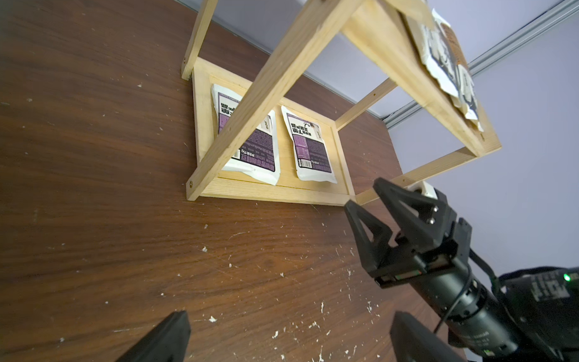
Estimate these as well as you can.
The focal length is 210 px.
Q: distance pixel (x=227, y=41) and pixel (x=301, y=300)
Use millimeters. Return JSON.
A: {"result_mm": 402}
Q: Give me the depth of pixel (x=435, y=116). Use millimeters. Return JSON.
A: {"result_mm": 173}
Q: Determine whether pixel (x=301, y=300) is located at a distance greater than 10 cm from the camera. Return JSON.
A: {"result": true}
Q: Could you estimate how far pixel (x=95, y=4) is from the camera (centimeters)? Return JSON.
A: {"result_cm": 25}
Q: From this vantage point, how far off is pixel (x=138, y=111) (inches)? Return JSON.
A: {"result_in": 9}
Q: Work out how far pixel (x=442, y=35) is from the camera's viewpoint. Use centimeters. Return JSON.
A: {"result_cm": 20}
